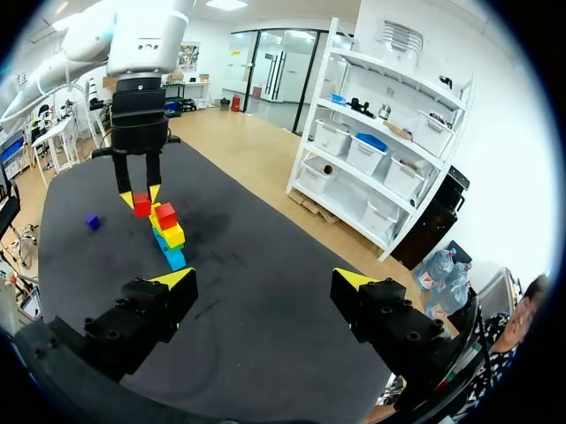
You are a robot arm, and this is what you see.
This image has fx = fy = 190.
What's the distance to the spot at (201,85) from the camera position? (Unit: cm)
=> The spot at (201,85) sits about 352.5 cm away.
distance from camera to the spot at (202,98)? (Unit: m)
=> Roughly 3.807 m.
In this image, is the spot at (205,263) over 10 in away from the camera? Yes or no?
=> Yes
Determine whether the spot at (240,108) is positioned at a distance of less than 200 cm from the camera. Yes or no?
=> No
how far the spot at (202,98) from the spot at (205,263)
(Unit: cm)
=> They're about 467.0 cm apart.
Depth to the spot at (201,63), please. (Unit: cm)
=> Maybe 307.3 cm.
